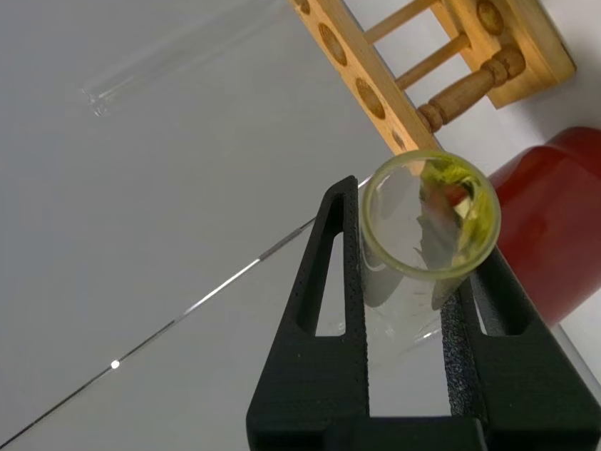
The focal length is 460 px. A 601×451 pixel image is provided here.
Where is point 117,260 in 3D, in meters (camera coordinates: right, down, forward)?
(-0.152, 0.029, 0.410)

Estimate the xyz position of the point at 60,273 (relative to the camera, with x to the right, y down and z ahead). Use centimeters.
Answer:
(-19.6, 3.9, 40.7)

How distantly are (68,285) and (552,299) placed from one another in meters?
0.371

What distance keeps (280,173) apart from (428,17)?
0.603 ft

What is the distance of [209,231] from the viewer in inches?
16.31

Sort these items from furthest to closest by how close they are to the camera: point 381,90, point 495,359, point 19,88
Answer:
point 19,88 → point 381,90 → point 495,359

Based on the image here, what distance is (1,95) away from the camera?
39.5 centimetres

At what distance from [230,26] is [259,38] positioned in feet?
0.088

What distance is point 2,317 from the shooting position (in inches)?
15.98

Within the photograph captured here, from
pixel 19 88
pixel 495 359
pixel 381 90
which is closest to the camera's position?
pixel 495 359

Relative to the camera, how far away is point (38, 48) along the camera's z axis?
39.5 centimetres

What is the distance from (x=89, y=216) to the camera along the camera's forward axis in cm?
40.6

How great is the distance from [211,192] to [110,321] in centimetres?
13.8

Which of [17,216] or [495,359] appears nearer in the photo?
[495,359]

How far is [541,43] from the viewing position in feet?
0.647

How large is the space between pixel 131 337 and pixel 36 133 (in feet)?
0.608

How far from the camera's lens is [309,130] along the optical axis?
1.361 feet

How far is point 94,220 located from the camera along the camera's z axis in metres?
0.407

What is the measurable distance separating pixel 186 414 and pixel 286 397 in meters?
0.389

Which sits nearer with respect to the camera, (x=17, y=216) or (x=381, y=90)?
(x=381, y=90)

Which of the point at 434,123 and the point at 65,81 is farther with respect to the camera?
the point at 65,81

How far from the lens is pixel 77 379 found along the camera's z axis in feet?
1.359

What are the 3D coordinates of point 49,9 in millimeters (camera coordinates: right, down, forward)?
(-202, -176, 394)
